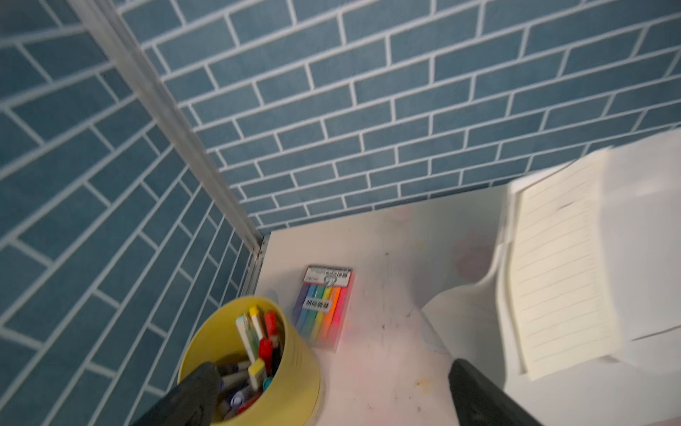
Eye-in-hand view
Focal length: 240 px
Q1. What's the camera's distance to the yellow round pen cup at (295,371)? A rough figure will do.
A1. 248 mm

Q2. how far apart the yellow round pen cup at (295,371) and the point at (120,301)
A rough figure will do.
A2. 268 mm

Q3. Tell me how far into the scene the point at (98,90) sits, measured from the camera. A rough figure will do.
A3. 335 mm

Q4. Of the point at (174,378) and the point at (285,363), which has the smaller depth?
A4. The point at (285,363)

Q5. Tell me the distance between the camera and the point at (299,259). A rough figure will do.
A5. 514 mm

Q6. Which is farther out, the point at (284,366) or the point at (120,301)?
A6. The point at (120,301)

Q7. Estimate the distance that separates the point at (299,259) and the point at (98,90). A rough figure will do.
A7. 398 mm

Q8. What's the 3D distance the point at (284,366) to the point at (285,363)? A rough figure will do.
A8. 3 mm

